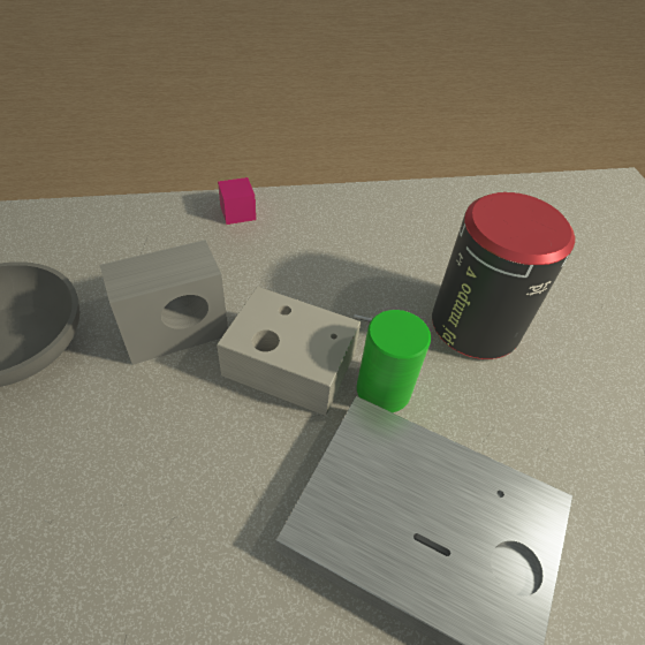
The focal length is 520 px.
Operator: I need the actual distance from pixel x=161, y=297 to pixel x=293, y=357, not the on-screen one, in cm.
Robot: 10
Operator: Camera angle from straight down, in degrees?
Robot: 40
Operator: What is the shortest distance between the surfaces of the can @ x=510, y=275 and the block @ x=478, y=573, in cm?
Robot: 9
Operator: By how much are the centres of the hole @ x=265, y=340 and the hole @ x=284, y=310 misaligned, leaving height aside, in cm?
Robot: 3
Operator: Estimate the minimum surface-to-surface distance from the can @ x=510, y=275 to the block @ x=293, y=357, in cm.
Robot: 7
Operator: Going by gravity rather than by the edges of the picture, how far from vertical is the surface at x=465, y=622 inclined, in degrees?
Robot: 90
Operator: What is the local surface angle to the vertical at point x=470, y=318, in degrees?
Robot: 0
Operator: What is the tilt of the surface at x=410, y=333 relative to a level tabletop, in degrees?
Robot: 0
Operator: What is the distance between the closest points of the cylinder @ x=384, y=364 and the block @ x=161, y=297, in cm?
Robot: 11
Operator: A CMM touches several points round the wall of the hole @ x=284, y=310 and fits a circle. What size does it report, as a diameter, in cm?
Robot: 1
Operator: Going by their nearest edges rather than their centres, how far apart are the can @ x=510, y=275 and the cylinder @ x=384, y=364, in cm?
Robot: 5
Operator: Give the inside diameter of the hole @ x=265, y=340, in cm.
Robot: 2
